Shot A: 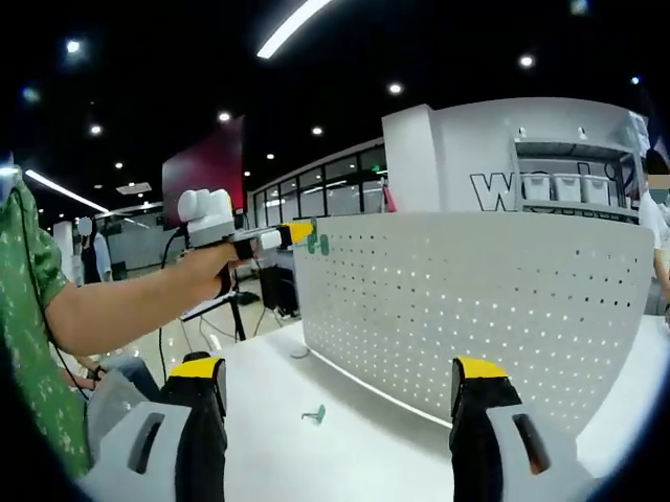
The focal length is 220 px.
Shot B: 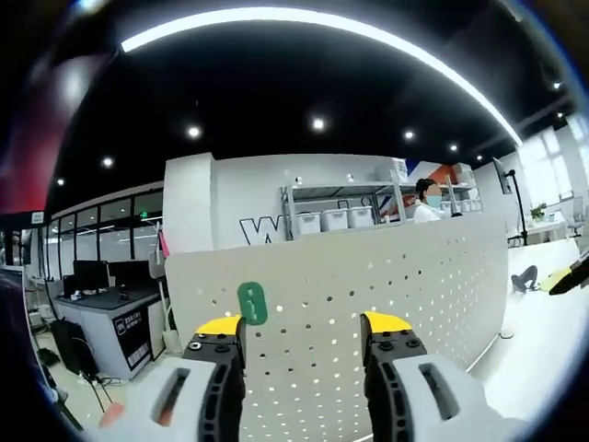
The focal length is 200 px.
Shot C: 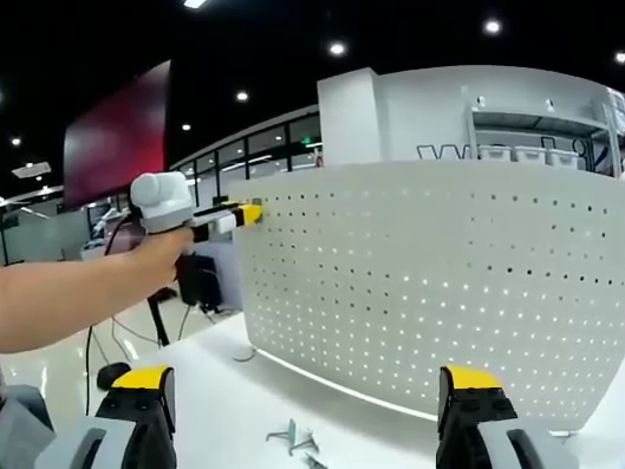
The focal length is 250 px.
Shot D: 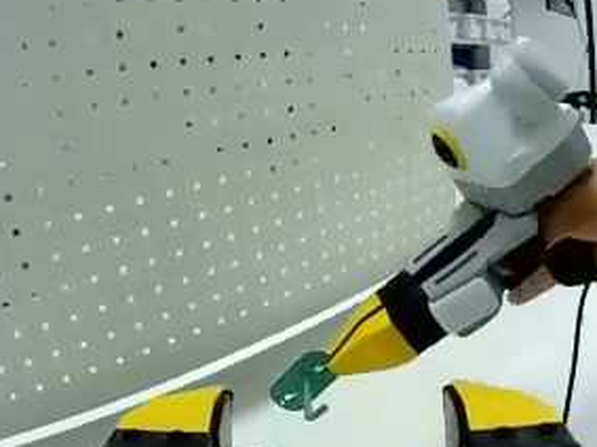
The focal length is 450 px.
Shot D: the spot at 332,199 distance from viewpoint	18.0 inches
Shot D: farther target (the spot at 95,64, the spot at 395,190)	The spot at 395,190
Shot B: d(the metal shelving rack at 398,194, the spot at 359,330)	101.4 inches
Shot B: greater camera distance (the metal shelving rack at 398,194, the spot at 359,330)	The metal shelving rack at 398,194
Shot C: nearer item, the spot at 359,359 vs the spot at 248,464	The spot at 248,464
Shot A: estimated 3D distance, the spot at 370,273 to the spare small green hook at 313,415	12.0 inches
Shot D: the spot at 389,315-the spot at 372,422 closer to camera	The spot at 389,315
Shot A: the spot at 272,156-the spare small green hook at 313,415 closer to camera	The spare small green hook at 313,415
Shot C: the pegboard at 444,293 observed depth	10.2 inches
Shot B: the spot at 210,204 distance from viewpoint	89.3 inches
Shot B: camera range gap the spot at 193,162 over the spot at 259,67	27.9 inches
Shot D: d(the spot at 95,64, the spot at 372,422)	13.6 inches
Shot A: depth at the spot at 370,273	14.9 inches
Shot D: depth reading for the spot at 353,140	18.1 inches
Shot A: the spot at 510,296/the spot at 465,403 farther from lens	The spot at 510,296
